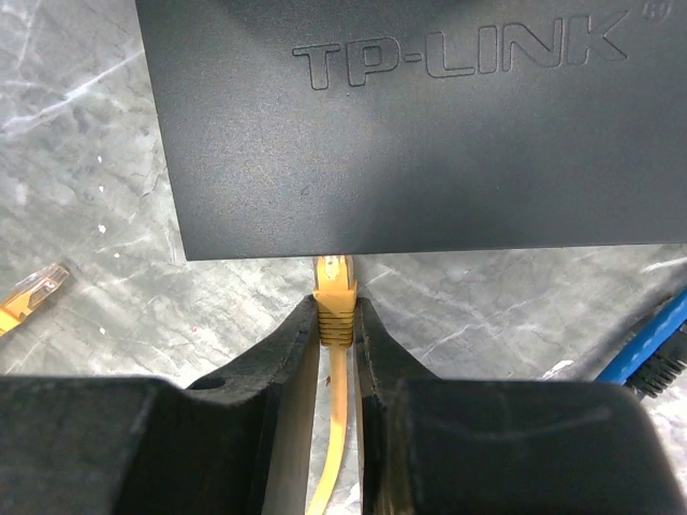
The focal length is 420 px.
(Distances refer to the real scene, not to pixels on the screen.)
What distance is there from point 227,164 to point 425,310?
81 mm

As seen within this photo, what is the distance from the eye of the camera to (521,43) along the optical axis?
0.310ft

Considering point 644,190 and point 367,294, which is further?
point 367,294

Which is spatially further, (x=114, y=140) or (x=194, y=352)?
(x=194, y=352)

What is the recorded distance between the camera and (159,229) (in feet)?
0.506

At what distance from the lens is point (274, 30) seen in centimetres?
10.3

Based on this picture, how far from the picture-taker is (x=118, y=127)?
145 millimetres

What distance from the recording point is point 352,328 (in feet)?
0.449

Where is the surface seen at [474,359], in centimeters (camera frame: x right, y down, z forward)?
(4.4, 3.7, 15.0)

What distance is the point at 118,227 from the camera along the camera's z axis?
0.515ft

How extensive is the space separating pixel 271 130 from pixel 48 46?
9.4 centimetres

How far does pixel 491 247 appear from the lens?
0.363 feet

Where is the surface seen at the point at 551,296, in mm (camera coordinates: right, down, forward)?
(66, 14, 139)

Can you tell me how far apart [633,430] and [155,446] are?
0.124 feet

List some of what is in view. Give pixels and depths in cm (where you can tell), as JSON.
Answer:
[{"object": "yellow plug", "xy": [334, 288], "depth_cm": 13.3}, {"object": "grey marbled bench", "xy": [97, 172], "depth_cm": 15.1}, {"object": "black box", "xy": [429, 140], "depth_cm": 10.4}, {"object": "yellow cable", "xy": [331, 461]}, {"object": "blue cable", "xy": [657, 338]}]

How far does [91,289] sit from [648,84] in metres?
0.193

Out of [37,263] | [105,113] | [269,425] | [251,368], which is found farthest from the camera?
[37,263]

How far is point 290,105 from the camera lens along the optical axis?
4.23 inches
